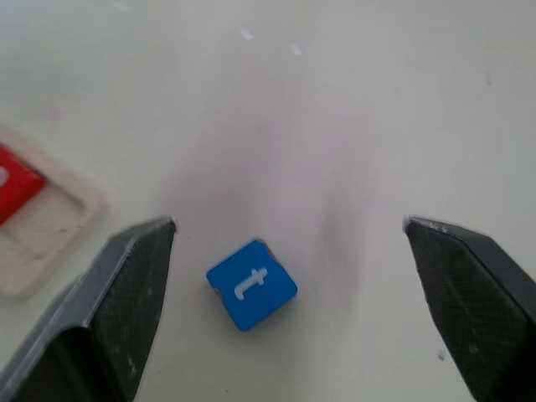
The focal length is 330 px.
Query: Is the blue block at <254, 285>'s width under 5 cm?
Options: Yes | No
Result: Yes
Query: What is the depth value of the blue block at <254, 285>?
Options: 9.1 cm | 13.9 cm
Result: 13.9 cm
